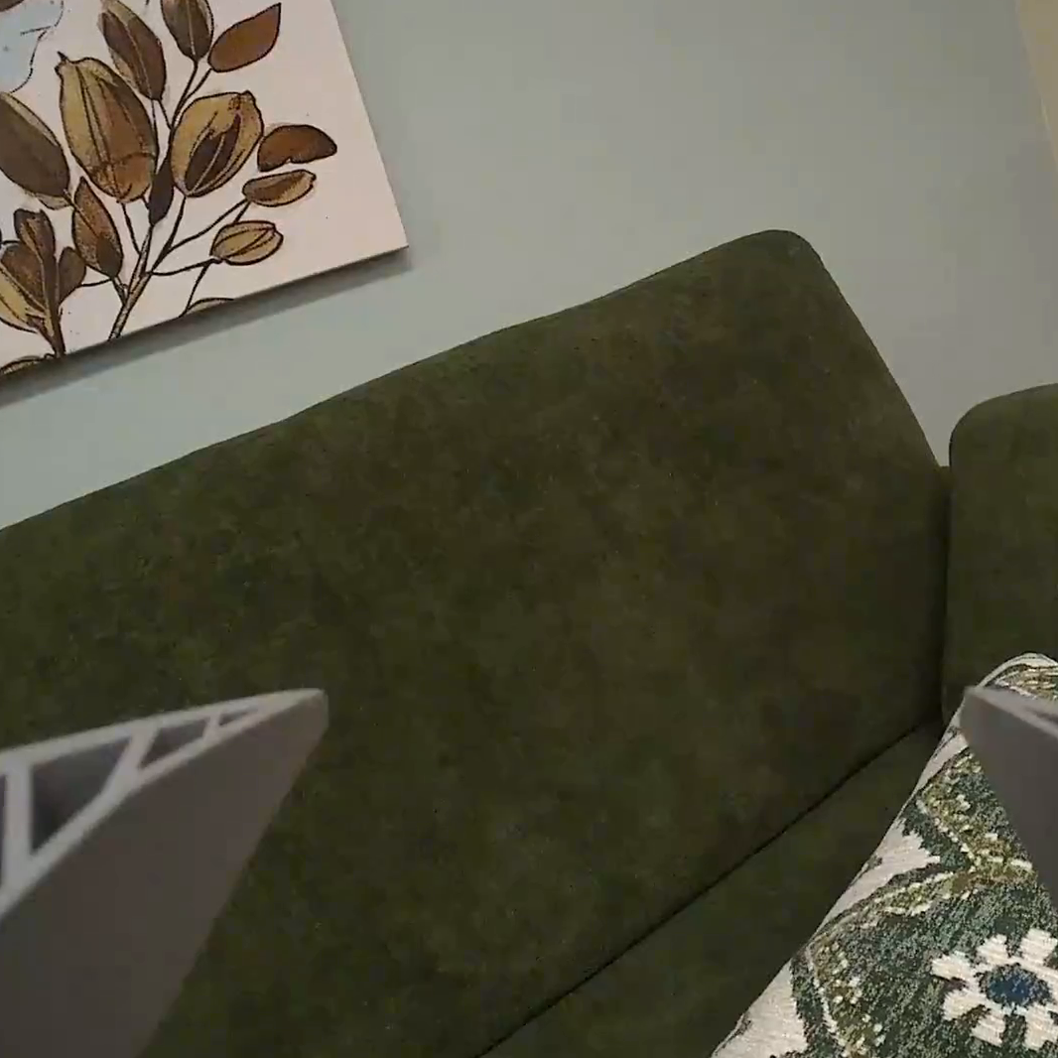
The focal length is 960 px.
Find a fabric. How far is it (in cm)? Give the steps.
Pixel: (599, 568)
Endpoints: (196, 454), (515, 1028)
Apparent span = √((515 − 196)² + (1028 − 454)²) = 657 px
True span ≈ 43.4 cm
Depth = focal length × true span ÷ apparent span = 960 × 43.4 ÷ 657 = 63.4 cm
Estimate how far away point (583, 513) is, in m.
0.710
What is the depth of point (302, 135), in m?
0.961
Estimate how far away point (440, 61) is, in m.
1.057
